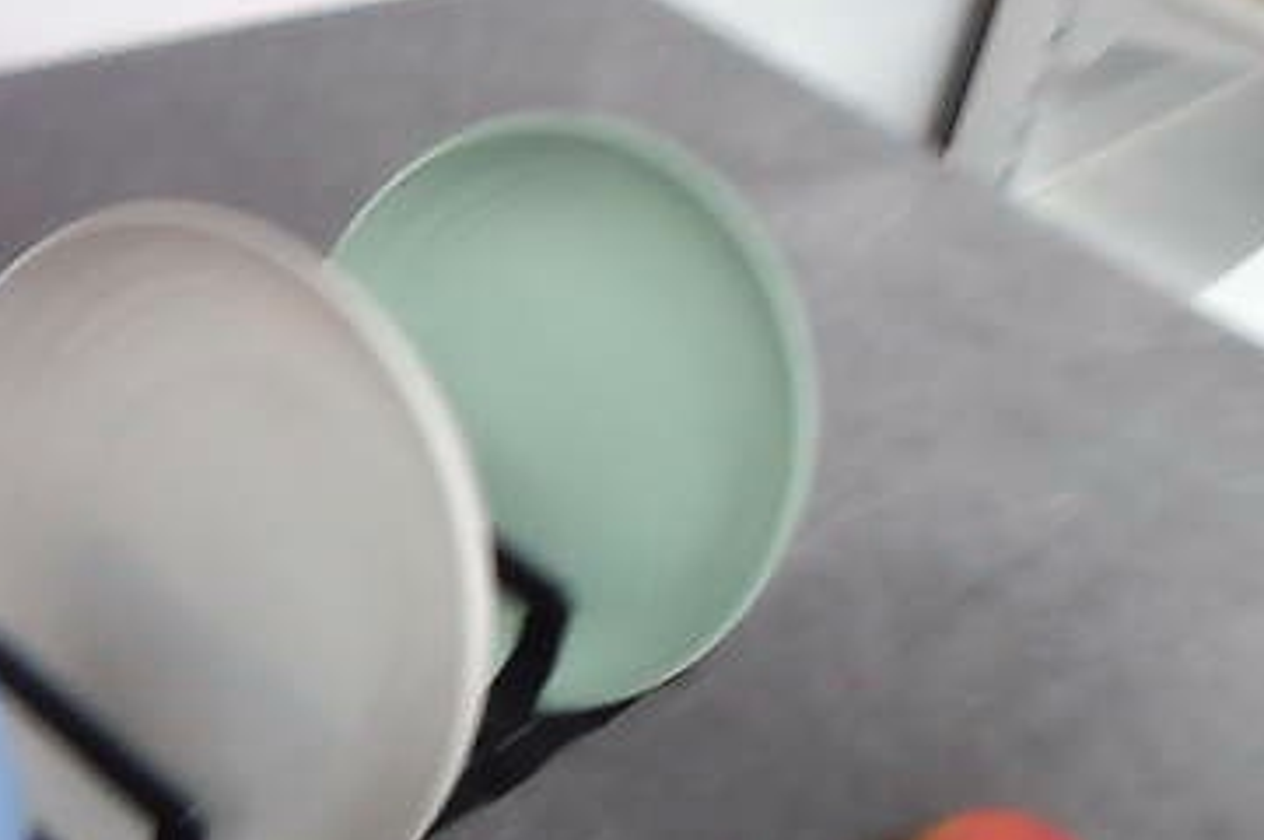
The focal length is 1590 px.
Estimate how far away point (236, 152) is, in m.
0.81
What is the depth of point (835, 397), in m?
0.80
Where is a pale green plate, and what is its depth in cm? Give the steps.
Position in the image: (596, 299)
Opposite edges: (496, 125), (729, 627)
Apparent size = √((729 - 496)² + (627 - 125)²) = 553 px
True size ≈ 18.9 cm
Depth = focal length × true size / apparent size = 1590 × 18.9 / 553 = 54.3 cm
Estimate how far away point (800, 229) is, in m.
0.92
